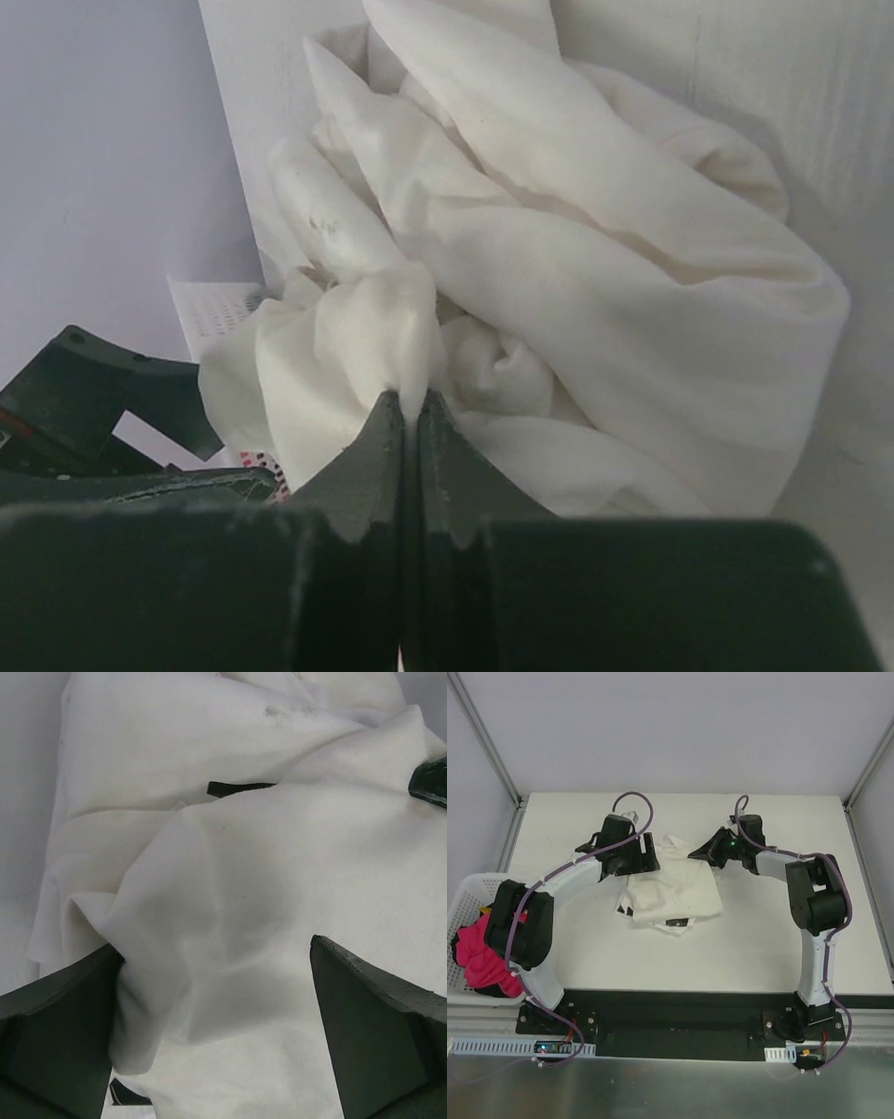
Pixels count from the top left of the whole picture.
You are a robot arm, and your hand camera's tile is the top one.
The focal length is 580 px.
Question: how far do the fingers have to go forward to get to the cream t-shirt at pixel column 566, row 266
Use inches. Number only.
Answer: 1.2

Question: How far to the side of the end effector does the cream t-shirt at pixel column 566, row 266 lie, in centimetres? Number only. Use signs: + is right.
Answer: +4.0

